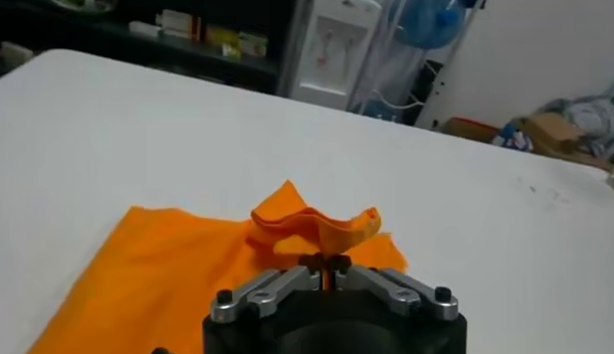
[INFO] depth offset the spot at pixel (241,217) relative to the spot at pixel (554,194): -0.261 m
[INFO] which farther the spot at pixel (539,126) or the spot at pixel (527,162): the spot at pixel (539,126)
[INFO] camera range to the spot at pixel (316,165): 0.476 m
